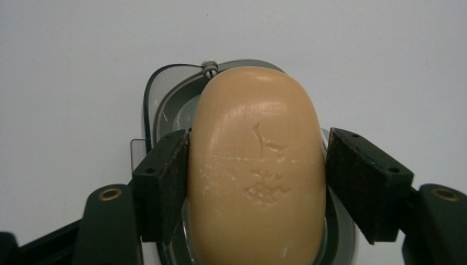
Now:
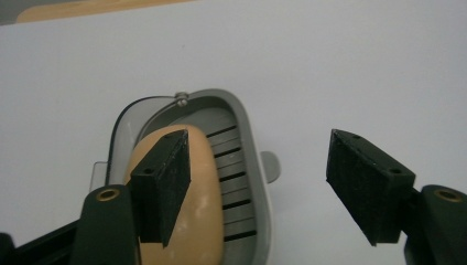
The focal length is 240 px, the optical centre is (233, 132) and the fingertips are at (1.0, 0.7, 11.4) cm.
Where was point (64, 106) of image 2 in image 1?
[78, 74]
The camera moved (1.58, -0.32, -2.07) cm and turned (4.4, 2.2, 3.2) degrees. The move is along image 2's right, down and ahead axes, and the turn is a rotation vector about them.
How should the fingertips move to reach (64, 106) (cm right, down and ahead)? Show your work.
Same point in image 1: (78, 74)
Lens distortion: small
Without the rotation = (78, 74) rotated by (-4.4, -2.2, -3.2) degrees = (64, 101)
Parallax in y = 101 − 106 = -5 px, too small to triangulate
Depth by eye ≈ 22.0 cm
Right of the camera ≈ -15.7 cm
Down from the camera ≈ -2.4 cm
Offset = (right, down, depth) − fingertips = (-15.7, -2.4, 22.0) − (1.0, 0.7, 11.4) = (-16.7, -3.1, 10.6) cm
Between the fingers? no
